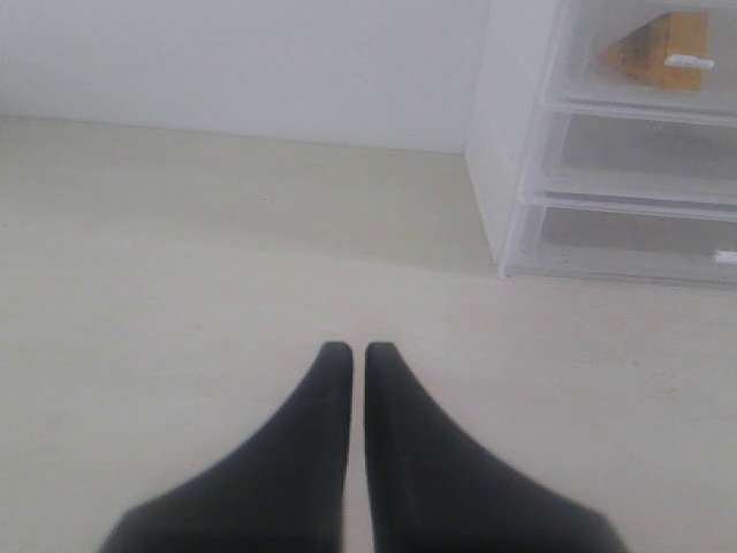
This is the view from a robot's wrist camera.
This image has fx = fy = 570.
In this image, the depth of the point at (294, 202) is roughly 56.7 centimeters.
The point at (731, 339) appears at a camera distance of 43.0 centimeters.
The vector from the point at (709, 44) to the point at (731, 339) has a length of 21.5 centimeters.
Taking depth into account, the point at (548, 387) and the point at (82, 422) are 28.8 centimeters apart.
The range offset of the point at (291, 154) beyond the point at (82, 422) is 33.2 centimeters.
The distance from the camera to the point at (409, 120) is 67.6 centimeters.
